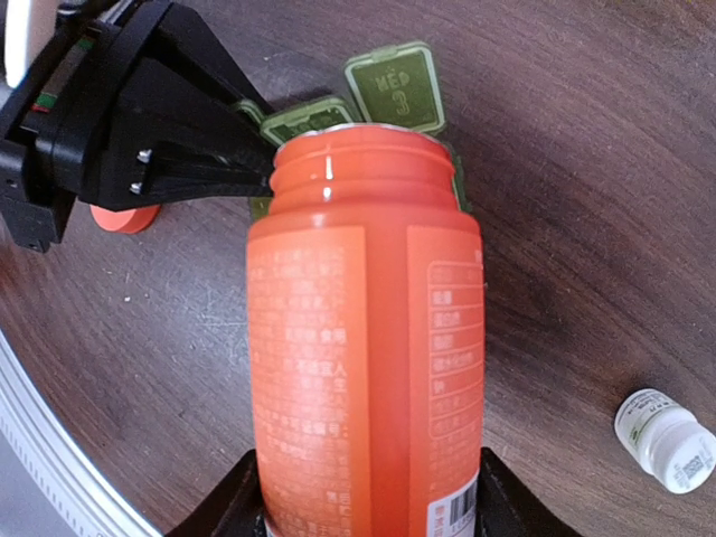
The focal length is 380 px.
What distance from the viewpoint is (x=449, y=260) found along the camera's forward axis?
0.210ft

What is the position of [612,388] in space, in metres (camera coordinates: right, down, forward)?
(0.112, 0.055, 0.139)

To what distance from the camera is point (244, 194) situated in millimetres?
141

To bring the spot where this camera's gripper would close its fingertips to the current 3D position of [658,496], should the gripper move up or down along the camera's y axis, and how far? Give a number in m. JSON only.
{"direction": "down", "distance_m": 0.065}

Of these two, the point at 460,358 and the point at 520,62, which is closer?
the point at 460,358

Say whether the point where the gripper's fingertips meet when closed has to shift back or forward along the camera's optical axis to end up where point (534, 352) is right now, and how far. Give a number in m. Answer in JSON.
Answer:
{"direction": "forward", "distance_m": 0.056}

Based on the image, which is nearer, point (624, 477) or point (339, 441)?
point (339, 441)

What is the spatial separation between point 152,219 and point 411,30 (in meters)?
0.171

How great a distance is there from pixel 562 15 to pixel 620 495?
240 mm

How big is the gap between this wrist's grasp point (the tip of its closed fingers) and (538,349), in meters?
0.094

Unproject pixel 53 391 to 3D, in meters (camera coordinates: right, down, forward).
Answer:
(-0.258, 0.104, 0.230)

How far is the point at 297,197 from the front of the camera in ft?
0.222

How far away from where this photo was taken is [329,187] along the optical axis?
0.214 feet

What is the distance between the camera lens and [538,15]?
0.143m

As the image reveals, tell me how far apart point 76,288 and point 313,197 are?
24.7 centimetres

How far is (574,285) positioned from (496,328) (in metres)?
0.039

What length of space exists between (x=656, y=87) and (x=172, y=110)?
0.202 metres

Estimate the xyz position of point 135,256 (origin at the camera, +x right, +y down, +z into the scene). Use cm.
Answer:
(-13.6, -0.6, 19.9)

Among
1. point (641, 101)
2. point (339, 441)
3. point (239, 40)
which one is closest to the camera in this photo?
point (339, 441)

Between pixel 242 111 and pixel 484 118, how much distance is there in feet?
0.332

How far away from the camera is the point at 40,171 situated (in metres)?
0.070

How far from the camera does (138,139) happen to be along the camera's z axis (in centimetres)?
9.1

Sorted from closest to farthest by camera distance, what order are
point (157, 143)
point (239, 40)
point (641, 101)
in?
point (157, 143)
point (641, 101)
point (239, 40)

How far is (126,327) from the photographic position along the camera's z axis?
0.202 metres

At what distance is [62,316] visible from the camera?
8.72 inches

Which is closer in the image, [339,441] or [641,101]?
[339,441]

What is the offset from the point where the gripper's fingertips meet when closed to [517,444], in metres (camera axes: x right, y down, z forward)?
(0.068, 0.027, 0.058)
